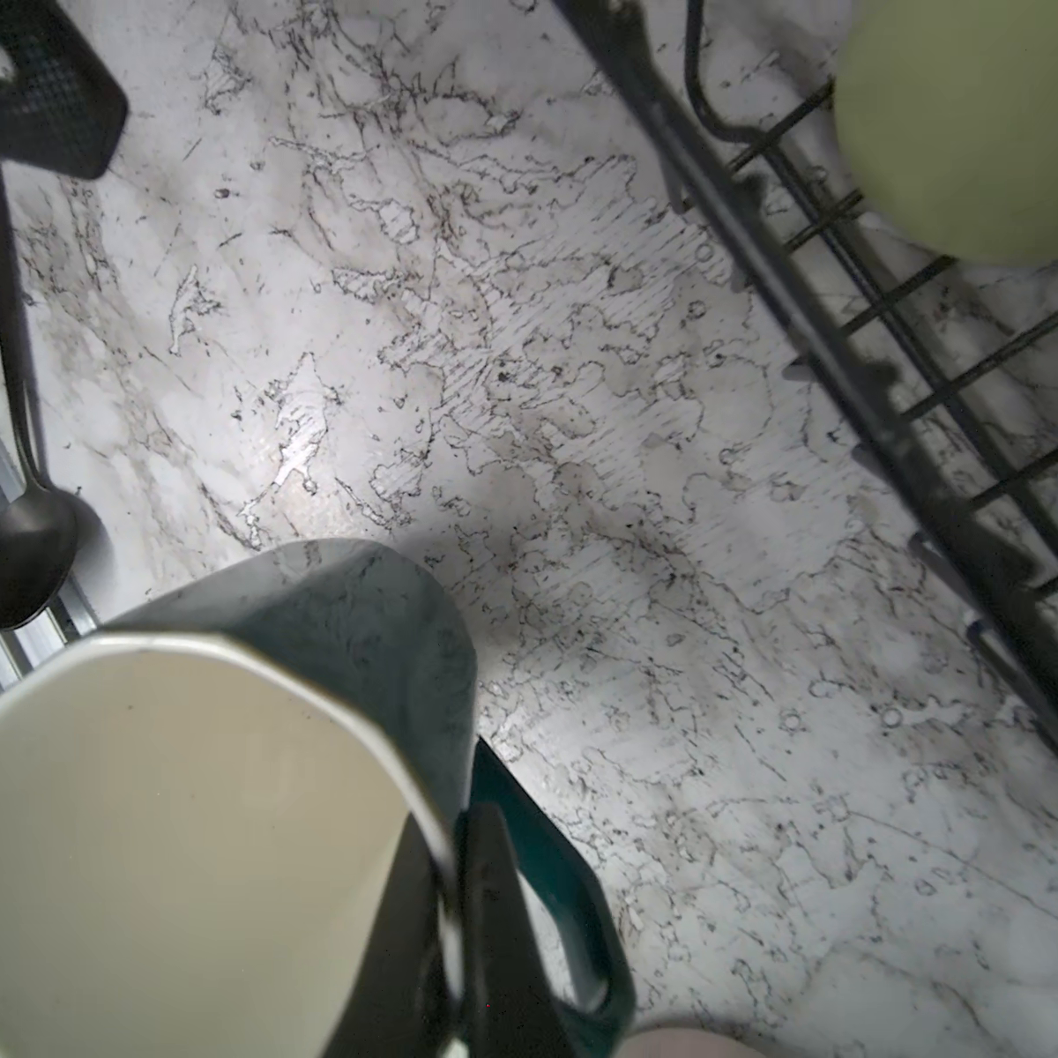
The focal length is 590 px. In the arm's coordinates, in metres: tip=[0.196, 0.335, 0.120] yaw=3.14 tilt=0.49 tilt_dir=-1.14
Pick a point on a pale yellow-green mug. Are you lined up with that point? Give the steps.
Pale yellow-green mug: at (1038, 126)
Going straight down, the gripper lands at: (522, 665)
Error right in the image ≈ 0.099 m
Error up in the image ≈ 0.116 m
Image right, in the arm's axes = (cos(yaw), sin(yaw)) = (cos(3.14), sin(3.14)) = (-1.000, 0.002)
Image up, in the arm's axes = (-sin(yaw), cos(yaw)) = (-0.002, -1.000)
Move = error right · image right + error up · image up = 0.099 · (-1.000, 0.002) + 0.116 · (-0.002, -1.000) = (-0.099, -0.116) m
Target = tip + move = (0.196, 0.335) + (-0.099, -0.116) = (0.097, 0.219) m
Length of the move = √((-0.099)² + (-0.116)²) = 0.153 m
Lined up (within 0.02 m)? 0.153 ≥ 0.02, so no
